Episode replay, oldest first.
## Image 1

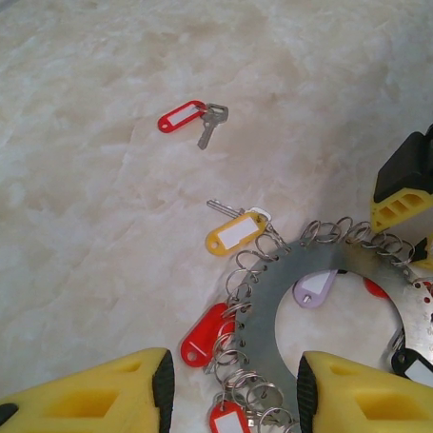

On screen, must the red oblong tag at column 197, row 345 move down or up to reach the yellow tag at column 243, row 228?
Up.

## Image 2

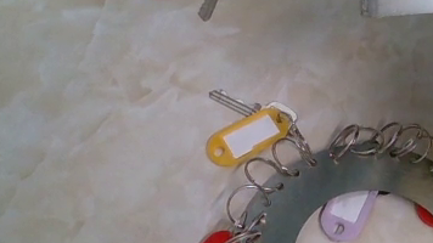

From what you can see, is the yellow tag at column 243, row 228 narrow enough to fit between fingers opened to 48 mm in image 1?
Yes.

